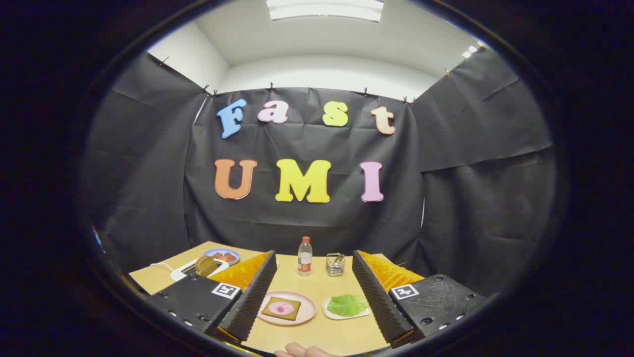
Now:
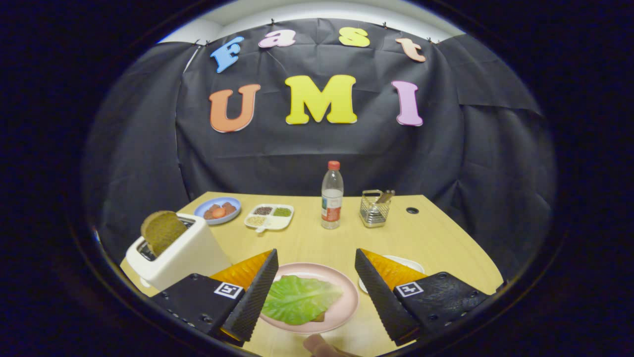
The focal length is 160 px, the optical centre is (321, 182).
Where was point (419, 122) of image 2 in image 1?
[380, 197]
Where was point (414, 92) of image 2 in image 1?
[378, 171]
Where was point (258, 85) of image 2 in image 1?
[255, 161]
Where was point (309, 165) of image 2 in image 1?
[291, 233]
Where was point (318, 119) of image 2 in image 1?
[299, 198]
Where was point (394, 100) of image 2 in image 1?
[361, 181]
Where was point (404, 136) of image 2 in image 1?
[368, 209]
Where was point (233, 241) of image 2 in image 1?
hidden
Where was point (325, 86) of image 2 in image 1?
[307, 170]
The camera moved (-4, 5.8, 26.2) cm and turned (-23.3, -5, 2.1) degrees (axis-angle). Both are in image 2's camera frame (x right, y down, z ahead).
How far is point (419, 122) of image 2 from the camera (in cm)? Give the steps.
Match in image 1: (380, 197)
Lens distortion: too large to triangulate
Depth by eye ≈ 69.4 cm
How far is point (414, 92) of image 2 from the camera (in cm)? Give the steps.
Match in image 1: (378, 171)
Lens distortion: too large to triangulate
Depth by eye ≈ 63.2 cm
